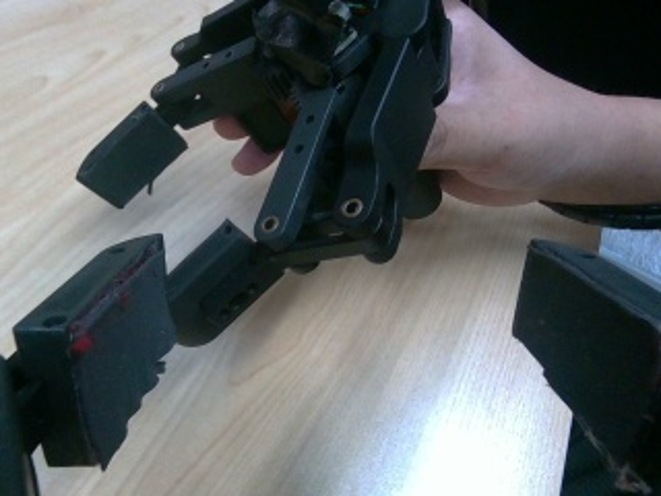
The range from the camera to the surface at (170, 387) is 16.7 cm.
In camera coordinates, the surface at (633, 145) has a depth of 19.7 cm.
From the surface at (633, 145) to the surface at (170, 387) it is 21.4 cm.
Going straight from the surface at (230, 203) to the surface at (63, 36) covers 20.8 cm.
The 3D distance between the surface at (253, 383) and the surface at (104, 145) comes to 11.0 cm.
